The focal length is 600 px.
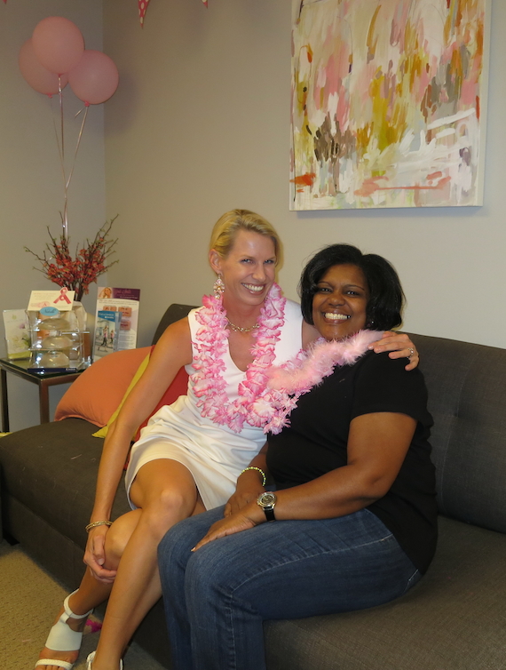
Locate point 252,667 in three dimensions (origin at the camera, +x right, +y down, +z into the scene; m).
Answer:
(0.00, 0.70, 1.25)

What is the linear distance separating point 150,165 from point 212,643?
276 cm

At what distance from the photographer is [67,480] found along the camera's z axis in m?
2.05

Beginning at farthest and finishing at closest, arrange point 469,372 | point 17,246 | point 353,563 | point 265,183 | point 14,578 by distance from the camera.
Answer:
point 17,246
point 265,183
point 14,578
point 469,372
point 353,563

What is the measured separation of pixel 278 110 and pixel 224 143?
41 centimetres

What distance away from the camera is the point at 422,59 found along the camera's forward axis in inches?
79.3

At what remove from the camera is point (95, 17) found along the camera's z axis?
3676 millimetres

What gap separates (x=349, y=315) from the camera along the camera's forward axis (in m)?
1.60

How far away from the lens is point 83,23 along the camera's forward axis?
3637mm

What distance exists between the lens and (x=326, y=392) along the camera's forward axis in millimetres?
1519

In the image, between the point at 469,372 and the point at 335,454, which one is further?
the point at 469,372

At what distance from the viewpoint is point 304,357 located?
5.70 feet

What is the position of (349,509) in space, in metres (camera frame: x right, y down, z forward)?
(0.22, 0.40, 1.36)

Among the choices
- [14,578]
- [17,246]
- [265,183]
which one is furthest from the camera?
[17,246]

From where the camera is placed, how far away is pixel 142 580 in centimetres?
149

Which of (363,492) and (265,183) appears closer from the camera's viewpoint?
(363,492)

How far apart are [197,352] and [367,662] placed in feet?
3.23

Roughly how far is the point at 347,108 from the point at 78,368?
1.73 meters

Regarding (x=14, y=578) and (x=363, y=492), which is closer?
(x=363, y=492)

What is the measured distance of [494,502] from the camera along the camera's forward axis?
1621 mm

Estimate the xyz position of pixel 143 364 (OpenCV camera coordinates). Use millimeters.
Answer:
(-454, 123, 2479)

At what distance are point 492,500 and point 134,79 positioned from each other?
3.00 meters

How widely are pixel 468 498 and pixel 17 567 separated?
1.71 m
